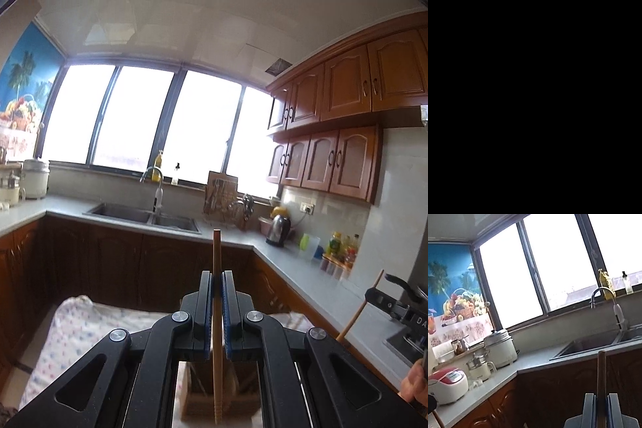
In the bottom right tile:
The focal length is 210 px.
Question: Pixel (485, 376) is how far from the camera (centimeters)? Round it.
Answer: 164 cm

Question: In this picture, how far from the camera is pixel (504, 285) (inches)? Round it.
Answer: 96 in

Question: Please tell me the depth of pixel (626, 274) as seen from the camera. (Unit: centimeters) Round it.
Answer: 168 cm

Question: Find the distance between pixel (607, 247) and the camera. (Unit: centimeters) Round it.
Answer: 177 cm

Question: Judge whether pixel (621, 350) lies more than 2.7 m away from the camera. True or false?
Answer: False

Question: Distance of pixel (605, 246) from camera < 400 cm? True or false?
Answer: True

